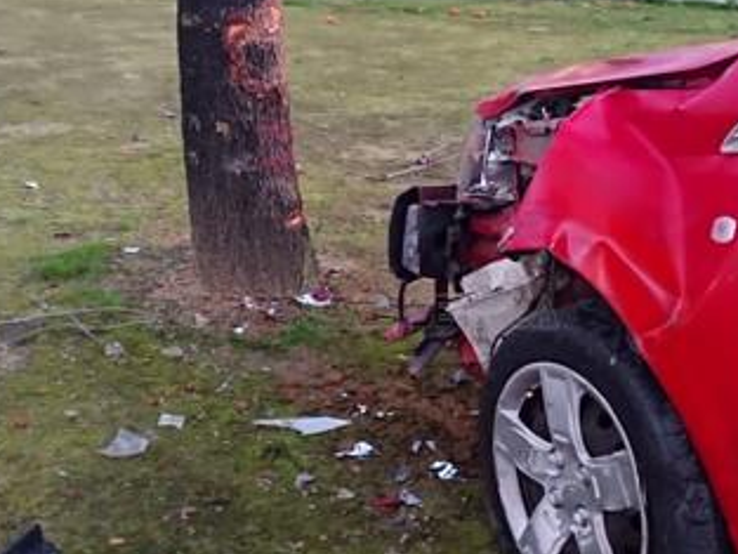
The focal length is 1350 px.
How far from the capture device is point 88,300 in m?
5.40

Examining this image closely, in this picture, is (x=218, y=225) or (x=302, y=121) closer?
(x=218, y=225)

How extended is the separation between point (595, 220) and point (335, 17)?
13146mm

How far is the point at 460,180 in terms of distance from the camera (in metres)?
3.91

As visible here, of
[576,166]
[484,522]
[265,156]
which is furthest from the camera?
[265,156]

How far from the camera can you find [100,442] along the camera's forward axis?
4199mm

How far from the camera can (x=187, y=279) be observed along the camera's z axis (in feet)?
18.2

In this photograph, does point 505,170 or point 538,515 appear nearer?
point 538,515

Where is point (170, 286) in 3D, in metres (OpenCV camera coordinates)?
(-0.80, 0.04, 5.50)

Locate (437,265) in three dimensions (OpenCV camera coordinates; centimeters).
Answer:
(20, -3, 395)

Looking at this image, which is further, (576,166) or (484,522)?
(484,522)

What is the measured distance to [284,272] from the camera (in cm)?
527

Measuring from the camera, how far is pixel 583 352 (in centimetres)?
290

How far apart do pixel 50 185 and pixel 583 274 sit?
16.4ft

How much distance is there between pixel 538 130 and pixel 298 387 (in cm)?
143

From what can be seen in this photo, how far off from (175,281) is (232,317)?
1.53 ft

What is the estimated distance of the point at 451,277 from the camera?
3.98 metres

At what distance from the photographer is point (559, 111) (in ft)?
11.8

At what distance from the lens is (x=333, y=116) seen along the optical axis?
30.8ft

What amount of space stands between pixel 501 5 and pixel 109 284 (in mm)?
12013

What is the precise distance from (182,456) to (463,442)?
852mm

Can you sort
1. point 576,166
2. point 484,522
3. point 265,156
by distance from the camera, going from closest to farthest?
point 576,166
point 484,522
point 265,156

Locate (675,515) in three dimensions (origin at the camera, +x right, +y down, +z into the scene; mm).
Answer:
(615, 478, 2683)
